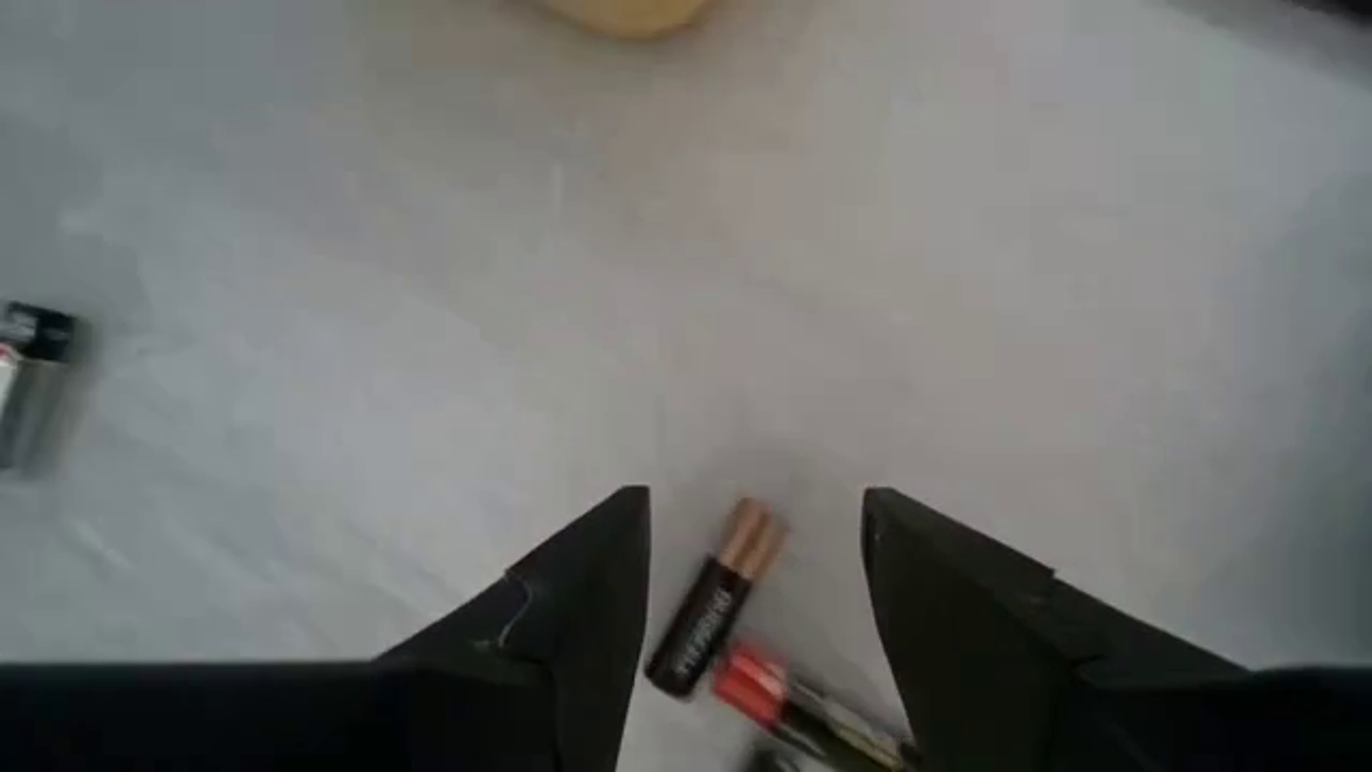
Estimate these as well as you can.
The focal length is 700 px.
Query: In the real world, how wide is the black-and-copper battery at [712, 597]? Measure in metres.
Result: Best guess: 0.013m.
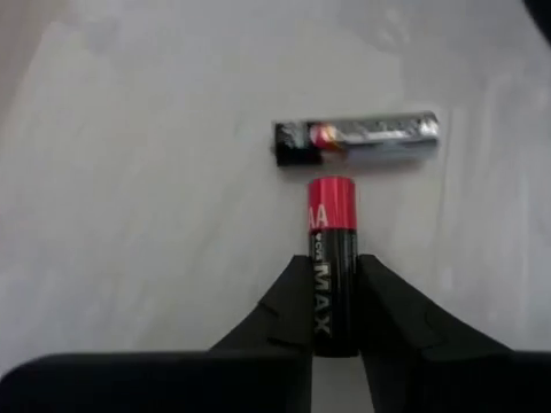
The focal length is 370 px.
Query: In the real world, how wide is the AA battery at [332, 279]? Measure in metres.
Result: Best guess: 0.012m.
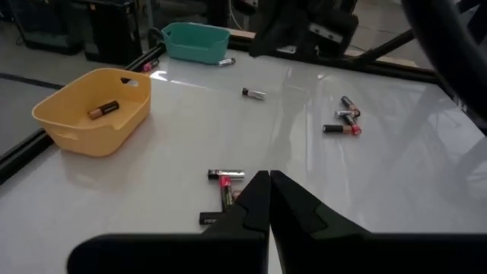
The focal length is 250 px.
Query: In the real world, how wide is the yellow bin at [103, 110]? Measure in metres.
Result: Best guess: 0.162m.
